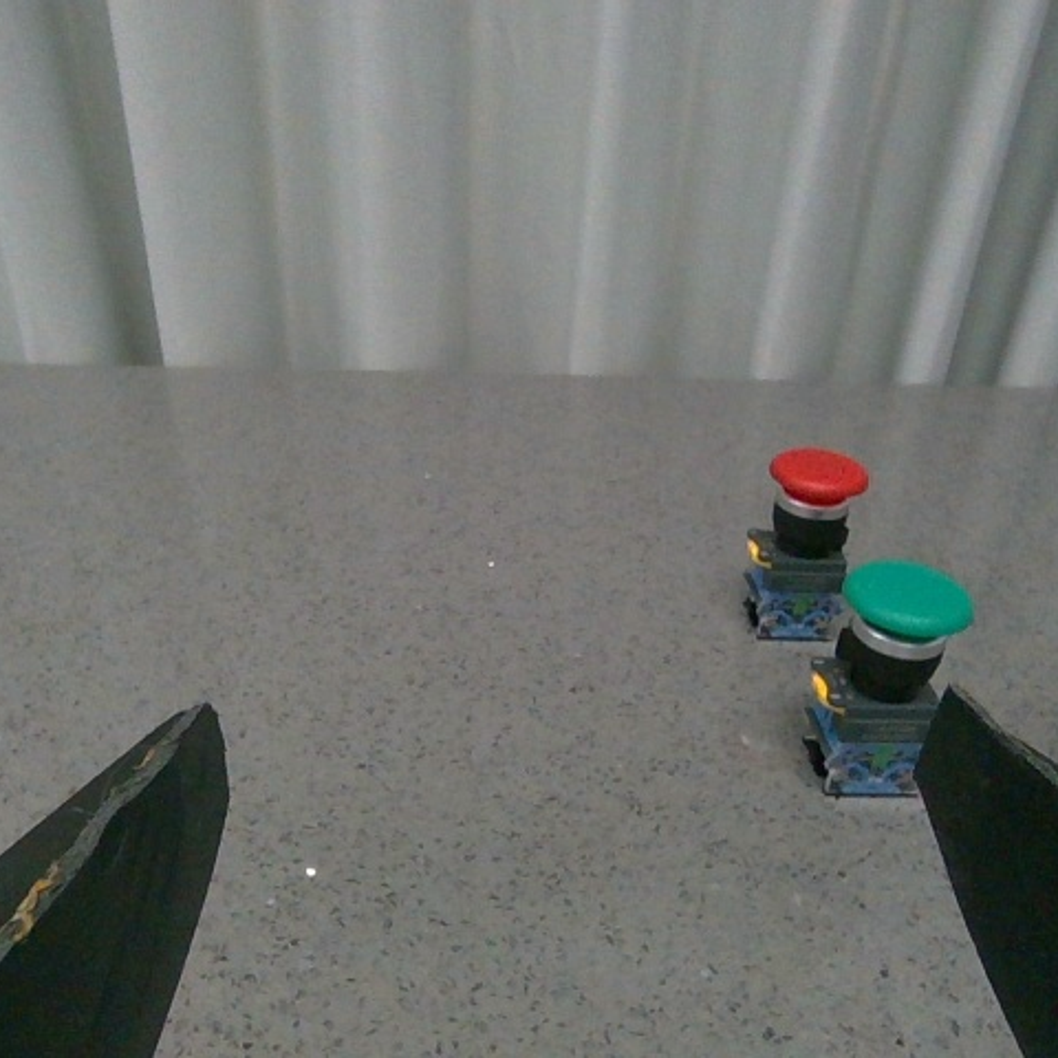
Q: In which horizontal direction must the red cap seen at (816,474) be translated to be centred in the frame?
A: left
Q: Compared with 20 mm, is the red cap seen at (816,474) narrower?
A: nope
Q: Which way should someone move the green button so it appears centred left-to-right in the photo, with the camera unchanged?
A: left
